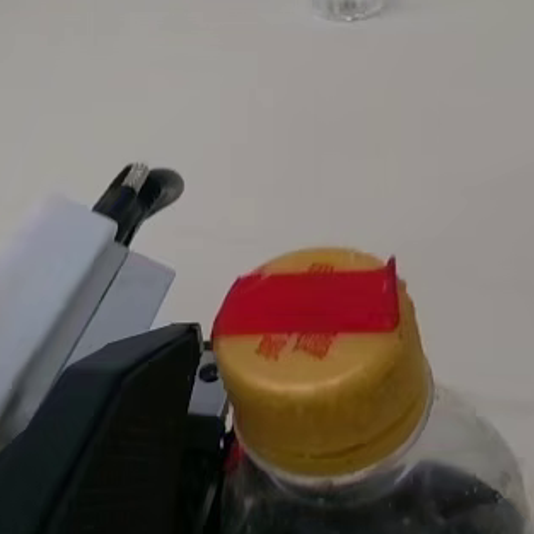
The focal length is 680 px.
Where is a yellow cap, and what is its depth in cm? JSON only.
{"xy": [326, 403], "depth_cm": 8.3}
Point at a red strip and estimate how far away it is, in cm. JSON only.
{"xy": [316, 301], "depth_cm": 9.3}
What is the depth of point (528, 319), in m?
0.305
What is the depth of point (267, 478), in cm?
10.9
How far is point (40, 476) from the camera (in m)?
0.062
